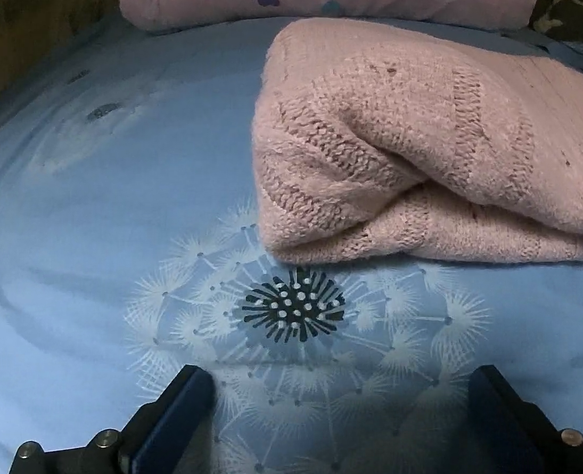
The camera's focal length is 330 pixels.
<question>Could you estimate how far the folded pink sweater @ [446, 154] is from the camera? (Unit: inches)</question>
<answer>3.5 inches</answer>
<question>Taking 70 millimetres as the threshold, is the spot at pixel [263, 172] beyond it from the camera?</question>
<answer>yes</answer>
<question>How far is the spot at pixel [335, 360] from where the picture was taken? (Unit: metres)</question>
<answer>0.103 metres</answer>
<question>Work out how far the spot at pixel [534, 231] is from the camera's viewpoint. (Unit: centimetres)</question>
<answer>10.8 centimetres</answer>
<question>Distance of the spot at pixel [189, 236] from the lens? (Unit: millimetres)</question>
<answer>148 millimetres</answer>
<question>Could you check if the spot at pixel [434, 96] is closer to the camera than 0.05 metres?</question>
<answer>no</answer>
